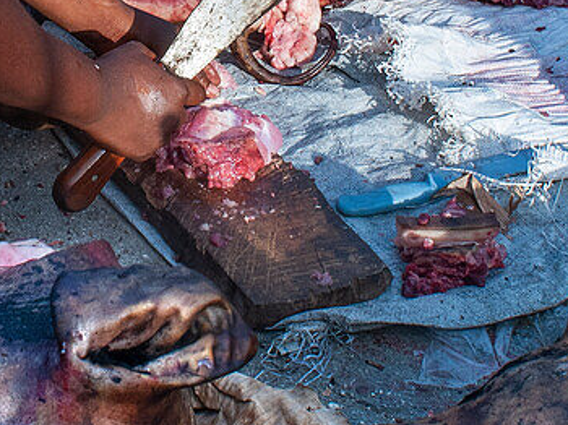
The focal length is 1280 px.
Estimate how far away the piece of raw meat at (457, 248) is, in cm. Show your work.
Opposite edges: (397, 248), (505, 248)
Physical span ≈ 21.8 cm
Span in pixels = 505 − 397 = 108 px
Distance = focal length × physical span / span in pixels = 1280 × 21.8 / 108 = 258.4 cm
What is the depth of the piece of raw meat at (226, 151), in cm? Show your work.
Opposite edges: (158, 150), (280, 150)
Physical span ≈ 26.5 cm
Span in pixels = 280 − 158 = 122 px
Distance = focal length × physical span / span in pixels = 1280 × 26.5 / 122 = 278.0 cm
